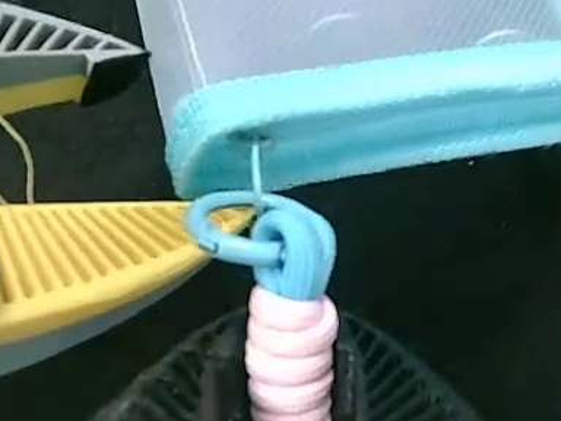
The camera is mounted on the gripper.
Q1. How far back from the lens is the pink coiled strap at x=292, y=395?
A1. roughly 11.3 cm

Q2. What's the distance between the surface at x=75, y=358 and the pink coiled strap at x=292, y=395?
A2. roughly 11.3 cm

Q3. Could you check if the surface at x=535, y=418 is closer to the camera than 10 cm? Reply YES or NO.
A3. NO

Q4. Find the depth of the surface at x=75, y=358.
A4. roughly 20.6 cm

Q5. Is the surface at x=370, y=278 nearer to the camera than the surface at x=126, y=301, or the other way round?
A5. the surface at x=126, y=301

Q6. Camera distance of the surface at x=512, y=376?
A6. roughly 20.3 cm

